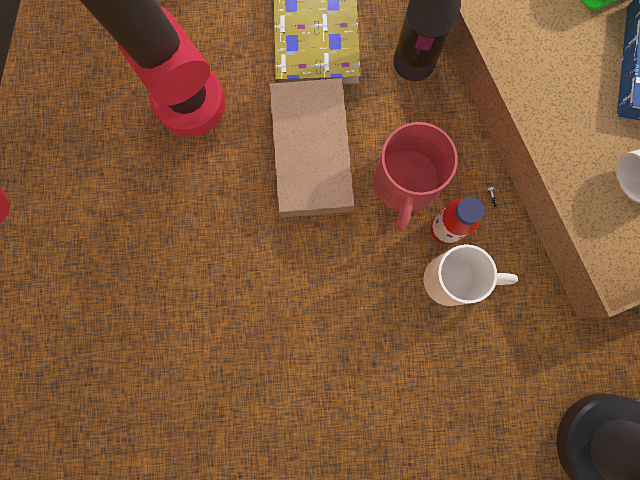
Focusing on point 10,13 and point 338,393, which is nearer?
point 10,13

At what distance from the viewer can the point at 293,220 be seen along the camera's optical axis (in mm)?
707

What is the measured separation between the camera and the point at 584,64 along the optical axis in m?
0.741

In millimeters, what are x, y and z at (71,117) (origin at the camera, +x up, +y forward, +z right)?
(172, 731, -349)

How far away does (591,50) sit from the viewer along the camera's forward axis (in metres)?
0.745

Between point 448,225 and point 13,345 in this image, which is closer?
point 448,225

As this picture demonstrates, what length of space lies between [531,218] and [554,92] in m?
0.187

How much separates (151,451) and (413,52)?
0.608m

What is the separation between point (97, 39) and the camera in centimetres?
75.0

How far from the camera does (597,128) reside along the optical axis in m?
0.726

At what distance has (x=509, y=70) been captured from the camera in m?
0.740

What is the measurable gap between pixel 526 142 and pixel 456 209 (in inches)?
5.58

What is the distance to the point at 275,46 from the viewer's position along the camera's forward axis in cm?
72.4

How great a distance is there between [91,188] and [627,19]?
31.27 inches

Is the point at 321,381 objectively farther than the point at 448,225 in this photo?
Yes

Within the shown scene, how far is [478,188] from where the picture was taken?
0.715 metres

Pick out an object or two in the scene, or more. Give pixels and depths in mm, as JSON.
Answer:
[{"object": "bottle", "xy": [457, 220], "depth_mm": 605}, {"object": "mug", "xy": [414, 168], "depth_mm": 715}]

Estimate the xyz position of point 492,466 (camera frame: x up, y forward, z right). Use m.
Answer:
(-0.285, 0.656, 0.217)
